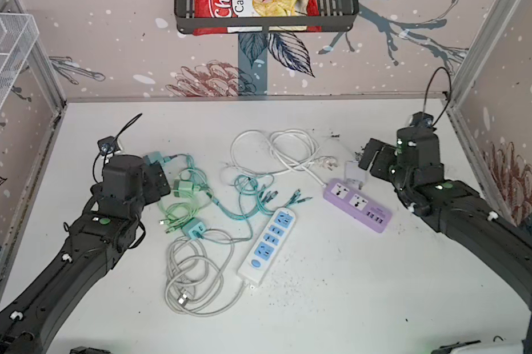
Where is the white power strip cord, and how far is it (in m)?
(286, 150), 1.111 m
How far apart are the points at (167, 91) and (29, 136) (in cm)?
41.4
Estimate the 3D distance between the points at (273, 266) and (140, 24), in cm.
70.3
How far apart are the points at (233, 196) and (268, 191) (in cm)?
8.8
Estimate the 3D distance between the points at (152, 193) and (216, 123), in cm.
53.6
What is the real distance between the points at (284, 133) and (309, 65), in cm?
23.1
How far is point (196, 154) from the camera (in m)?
1.10
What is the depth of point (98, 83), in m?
1.25
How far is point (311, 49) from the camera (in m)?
1.19
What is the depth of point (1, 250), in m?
0.98
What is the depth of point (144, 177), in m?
0.70
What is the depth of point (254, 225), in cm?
97.3
